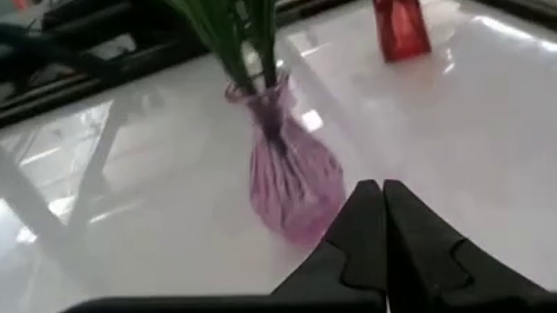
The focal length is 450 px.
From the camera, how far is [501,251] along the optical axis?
0.237 m

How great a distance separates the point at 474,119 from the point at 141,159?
32.9 centimetres

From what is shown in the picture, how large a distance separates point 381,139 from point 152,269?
7.79 inches

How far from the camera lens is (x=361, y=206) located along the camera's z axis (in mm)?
87

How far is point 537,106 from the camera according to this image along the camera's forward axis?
12.79 inches

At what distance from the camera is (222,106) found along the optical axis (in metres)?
0.521

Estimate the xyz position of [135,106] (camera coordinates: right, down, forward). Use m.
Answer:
(-0.185, -0.066, 0.611)

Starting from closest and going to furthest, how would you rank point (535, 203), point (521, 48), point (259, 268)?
point (535, 203) < point (259, 268) < point (521, 48)

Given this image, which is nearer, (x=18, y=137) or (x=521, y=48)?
(x=521, y=48)

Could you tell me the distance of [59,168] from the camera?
527 millimetres

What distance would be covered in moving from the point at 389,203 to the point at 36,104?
0.739 metres

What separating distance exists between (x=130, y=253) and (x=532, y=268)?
0.278m

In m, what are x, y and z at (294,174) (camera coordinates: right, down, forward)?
(0.010, 0.010, 0.266)

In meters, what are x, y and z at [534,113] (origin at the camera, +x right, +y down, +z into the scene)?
(0.198, -0.032, 0.320)

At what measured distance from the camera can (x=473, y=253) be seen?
0.220ft

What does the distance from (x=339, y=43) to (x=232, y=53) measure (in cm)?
37.4

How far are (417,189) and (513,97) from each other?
130mm

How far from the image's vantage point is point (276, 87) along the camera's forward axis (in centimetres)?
24.0

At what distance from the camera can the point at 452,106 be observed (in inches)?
14.37

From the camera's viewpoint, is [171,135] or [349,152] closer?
[349,152]

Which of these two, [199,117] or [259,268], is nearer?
[259,268]

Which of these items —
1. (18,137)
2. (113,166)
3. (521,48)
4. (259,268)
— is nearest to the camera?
(259,268)

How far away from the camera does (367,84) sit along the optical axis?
1.474ft
